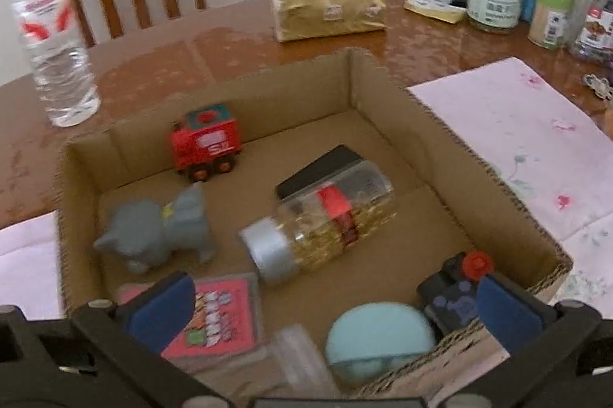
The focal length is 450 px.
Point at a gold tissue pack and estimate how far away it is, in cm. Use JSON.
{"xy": [327, 9], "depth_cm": 48.4}
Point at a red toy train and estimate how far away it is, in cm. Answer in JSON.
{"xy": [208, 143], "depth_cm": 31.2}
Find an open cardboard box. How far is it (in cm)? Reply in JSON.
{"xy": [384, 87], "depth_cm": 33.5}
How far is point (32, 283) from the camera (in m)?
0.273
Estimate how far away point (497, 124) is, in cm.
39.7
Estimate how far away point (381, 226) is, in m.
0.299
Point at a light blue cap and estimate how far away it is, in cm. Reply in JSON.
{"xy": [381, 344], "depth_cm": 22.1}
